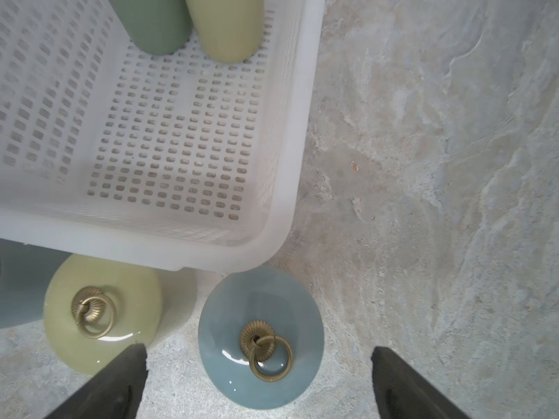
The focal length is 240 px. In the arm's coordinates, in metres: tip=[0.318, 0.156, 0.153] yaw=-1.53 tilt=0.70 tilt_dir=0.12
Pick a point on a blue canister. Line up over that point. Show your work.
Blue canister: at (261, 338)
Where the gripper would land: (264, 331)
Error right in the image ~ -0.002 m
Error up in the image ~ -0.003 m
Image right, in the arm's axes = (cos(yaw), sin(yaw)) = (cos(-1.53), sin(-1.53)) = (0.041, -0.999)
Image up, in the arm's axes = (-sin(yaw), cos(yaw)) = (0.999, 0.041)
Move = error right * image right + error up * image up = -0.002 * (0.041, -0.999) + (-0.003) * (0.999, 0.041) = (-0.003, 0.002) m
Goal = tip + move = (0.318, 0.156) + (-0.003, 0.002) = (0.315, 0.158) m
Distance to move = sqrt((-0.003)**2 + 0.002**2) = 0.004 m
Lined up already (within 0.02 m)? 0.004 < 0.02, so yes
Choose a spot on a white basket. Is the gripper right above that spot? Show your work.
White basket: at (135, 250)
Where the gripper would land: (264, 331)
Error right in the image ~ -0.079 m
Error up in the image ~ 0.043 m
Image right, in the arm's axes = (cos(yaw), sin(yaw)) = (cos(-1.53), sin(-1.53)) = (0.041, -0.999)
Image up, in the arm's axes = (-sin(yaw), cos(yaw)) = (0.999, 0.041)
Move = error right * image right + error up * image up = -0.079 * (0.041, -0.999) + 0.043 * (0.999, 0.041) = (0.040, 0.081) m
Goal = tip + move = (0.318, 0.156) + (0.040, 0.081) = (0.358, 0.237) m
Distance to move = sqrt(0.040**2 + 0.081**2) = 0.090 m
Lined up (within 0.02 m)? 0.090 >= 0.02, so no
